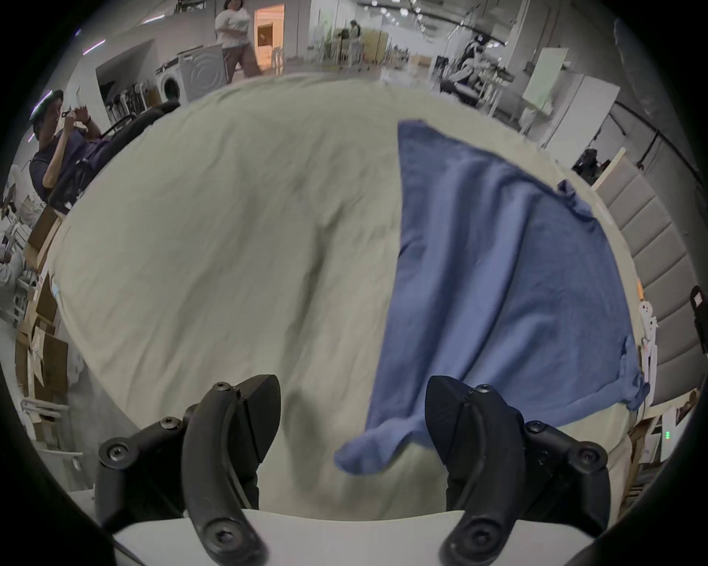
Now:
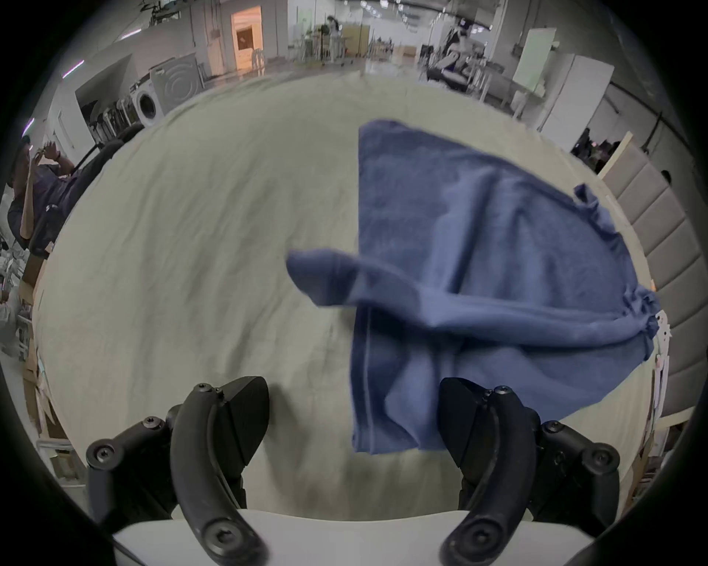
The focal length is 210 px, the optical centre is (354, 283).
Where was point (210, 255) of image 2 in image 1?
[308, 174]
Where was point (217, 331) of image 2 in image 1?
[321, 214]
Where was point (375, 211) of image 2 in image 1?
[421, 170]
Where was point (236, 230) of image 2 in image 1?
[327, 164]
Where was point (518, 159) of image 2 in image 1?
[516, 161]
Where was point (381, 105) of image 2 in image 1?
[411, 110]
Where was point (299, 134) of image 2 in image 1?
[357, 119]
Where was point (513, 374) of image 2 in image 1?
[519, 277]
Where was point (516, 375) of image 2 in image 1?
[521, 278]
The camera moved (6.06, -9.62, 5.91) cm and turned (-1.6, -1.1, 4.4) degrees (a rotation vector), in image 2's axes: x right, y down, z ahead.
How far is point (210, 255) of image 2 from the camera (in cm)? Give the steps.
In image 1: (308, 174)
Lens distortion: too large to triangulate
Depth ≈ 14.3 cm
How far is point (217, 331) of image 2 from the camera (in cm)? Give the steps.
In image 1: (321, 214)
Lens distortion: too large to triangulate
Depth ≈ 11.9 cm
